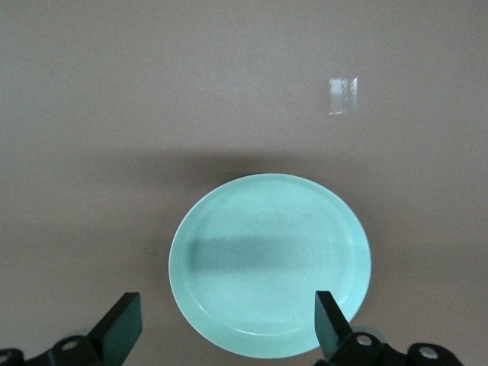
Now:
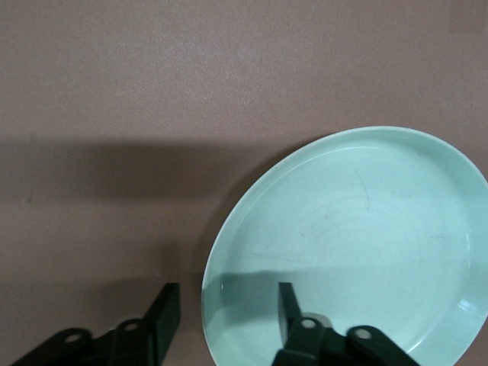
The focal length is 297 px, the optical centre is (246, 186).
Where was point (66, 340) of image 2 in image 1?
on the gripper
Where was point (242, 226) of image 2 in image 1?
[200, 224]
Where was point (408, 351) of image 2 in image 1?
[312, 318]
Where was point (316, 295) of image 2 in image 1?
[246, 271]
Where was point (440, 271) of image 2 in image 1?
[334, 267]
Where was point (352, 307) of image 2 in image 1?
[271, 283]
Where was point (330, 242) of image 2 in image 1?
[254, 239]
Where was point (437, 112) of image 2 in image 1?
[325, 164]
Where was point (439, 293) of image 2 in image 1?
[334, 282]
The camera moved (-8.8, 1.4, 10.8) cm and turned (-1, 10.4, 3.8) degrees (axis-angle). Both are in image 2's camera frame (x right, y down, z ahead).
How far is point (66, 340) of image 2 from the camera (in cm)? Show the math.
Match in image 1: it moves with the camera, so can't triangulate
Depth by eye ~ 10.4 cm
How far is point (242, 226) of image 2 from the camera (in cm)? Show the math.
Match in image 1: (200, 224)
Lens distortion: small
Without the rotation = (200, 224) rotated by (1, -10.4, -3.8) degrees = (145, 225)
Shift in x = 145 - 242 = -97 px
Pixels from centre = 145 - 246 = -101 px
Depth = (focal length * move right - pixels from centre * move ahead) / shift = (297 * (-8.8) - (-101) * 10.8) / (-97) = (-2613.6 - (-1090.8)) / (-97) = -1522.8 / (-97) = 15.7 cm
